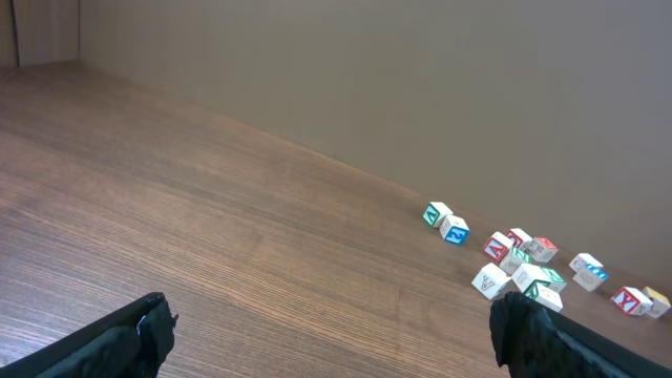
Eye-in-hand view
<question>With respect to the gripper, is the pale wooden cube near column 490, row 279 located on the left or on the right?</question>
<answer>right</answer>
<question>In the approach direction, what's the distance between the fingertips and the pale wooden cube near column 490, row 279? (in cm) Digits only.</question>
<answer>26.0</answer>
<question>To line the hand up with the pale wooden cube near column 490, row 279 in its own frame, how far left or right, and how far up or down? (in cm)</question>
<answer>right: 19.3; down: 21.5</answer>
